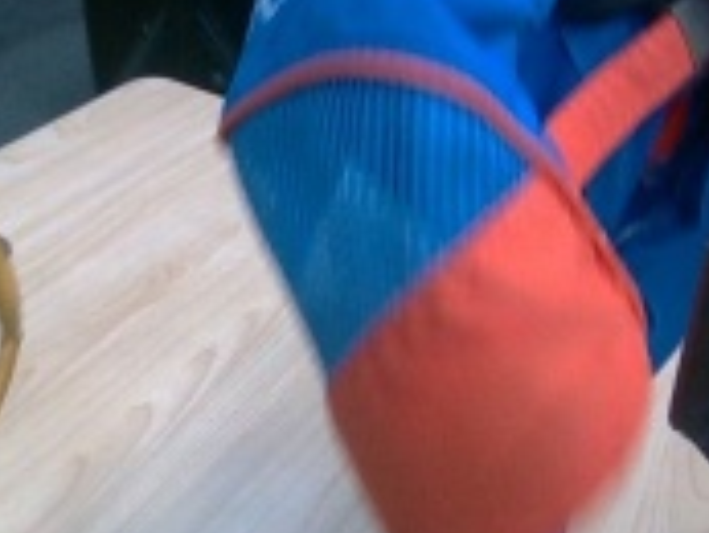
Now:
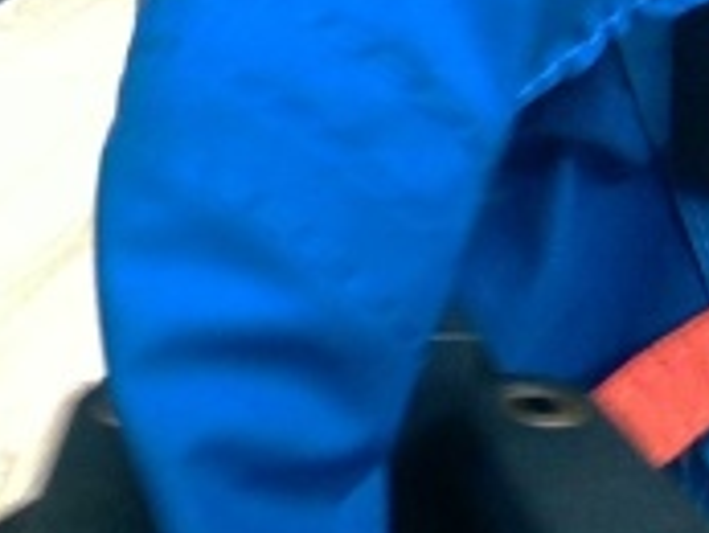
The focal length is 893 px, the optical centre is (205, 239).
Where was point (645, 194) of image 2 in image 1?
moved
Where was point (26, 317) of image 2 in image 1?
[95, 353]
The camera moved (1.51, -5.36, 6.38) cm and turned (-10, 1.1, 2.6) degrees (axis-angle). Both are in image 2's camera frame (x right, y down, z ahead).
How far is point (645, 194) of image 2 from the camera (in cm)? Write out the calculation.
In image 1: it moved, so can't triangulate
Depth by eye ~ 9.9 cm
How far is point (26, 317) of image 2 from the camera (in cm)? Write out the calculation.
In image 1: (95, 353)
Lens distortion: small
Without the rotation = (95, 353) rotated by (10, -1.1, -2.6) degrees = (80, 202)
Parallax in y = 202 - 317 = -115 px
Pixels from centre = 202 - 239 = -37 px
Depth = (focal length * move down - pixels from centre * move ahead) / parallax = (893 * (-5.36) - (-37) * 6.38) / (-115) = (-4786.48 - (-236.06)) / (-115) = -4550.42 / (-115) = 39.6 cm
